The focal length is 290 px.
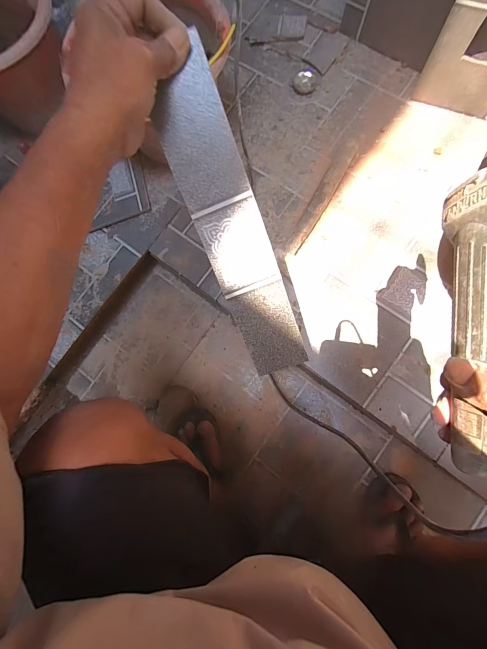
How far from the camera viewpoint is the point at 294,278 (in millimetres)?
593

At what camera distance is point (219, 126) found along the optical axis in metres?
0.301

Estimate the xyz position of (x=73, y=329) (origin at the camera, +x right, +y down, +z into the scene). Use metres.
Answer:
(-0.369, 0.010, 0.640)

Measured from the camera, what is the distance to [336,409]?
0.627 metres

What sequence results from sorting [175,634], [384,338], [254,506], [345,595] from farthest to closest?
[254,506] > [384,338] > [345,595] > [175,634]

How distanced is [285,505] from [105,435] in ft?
1.648

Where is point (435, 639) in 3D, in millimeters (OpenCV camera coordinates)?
(205, 336, 314)

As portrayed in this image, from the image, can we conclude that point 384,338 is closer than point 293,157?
Yes

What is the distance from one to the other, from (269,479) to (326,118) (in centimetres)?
79.4

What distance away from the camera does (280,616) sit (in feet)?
0.767

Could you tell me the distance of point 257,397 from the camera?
65.6cm

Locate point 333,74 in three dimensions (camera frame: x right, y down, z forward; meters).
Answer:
(0.200, -0.557, 0.657)

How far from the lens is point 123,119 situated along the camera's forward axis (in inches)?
9.98

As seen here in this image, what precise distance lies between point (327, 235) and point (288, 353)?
0.324 meters

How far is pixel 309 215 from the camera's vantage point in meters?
0.592

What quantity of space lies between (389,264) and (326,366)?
236 mm

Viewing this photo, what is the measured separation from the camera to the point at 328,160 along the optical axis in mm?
623

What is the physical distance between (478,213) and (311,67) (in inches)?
27.33

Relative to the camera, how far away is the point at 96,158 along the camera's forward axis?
247 mm

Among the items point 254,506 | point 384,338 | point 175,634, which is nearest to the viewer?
point 175,634

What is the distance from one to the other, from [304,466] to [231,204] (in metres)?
0.552

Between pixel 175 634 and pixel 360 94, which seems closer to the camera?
pixel 175 634

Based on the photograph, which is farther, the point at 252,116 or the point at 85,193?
the point at 252,116
